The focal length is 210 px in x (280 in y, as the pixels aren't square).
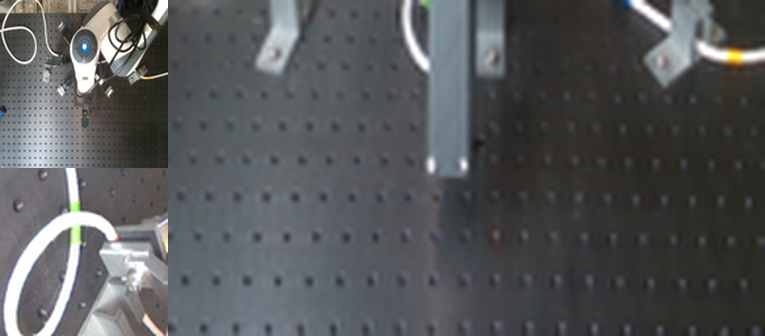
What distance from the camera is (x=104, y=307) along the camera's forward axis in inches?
6.33

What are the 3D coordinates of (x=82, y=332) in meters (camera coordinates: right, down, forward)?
(0.000, 0.047, 0.153)

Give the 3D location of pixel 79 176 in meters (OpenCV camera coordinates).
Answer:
(-0.003, -0.043, 0.151)

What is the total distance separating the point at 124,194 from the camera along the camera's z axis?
0.188 meters

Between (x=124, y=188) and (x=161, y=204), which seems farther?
(x=161, y=204)

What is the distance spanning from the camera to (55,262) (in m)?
0.138

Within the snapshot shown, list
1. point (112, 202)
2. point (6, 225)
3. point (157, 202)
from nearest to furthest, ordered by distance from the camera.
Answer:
1. point (6, 225)
2. point (112, 202)
3. point (157, 202)

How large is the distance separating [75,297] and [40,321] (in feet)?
0.102

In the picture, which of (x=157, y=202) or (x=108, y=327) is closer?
(x=108, y=327)

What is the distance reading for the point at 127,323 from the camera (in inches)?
5.84

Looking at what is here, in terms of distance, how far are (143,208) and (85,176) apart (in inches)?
3.29

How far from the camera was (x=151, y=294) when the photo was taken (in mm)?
222

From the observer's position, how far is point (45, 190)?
132 mm

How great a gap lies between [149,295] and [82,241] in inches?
4.19

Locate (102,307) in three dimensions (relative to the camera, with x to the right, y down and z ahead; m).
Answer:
(0.015, 0.033, 0.161)

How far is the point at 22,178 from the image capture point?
4.75 inches

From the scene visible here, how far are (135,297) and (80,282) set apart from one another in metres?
0.044

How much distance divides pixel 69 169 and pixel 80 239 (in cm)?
4.0

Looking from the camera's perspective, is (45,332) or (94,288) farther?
(94,288)

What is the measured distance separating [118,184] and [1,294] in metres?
0.124

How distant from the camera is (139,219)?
204 mm

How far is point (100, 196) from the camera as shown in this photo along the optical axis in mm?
167

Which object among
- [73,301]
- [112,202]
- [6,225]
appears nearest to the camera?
[6,225]
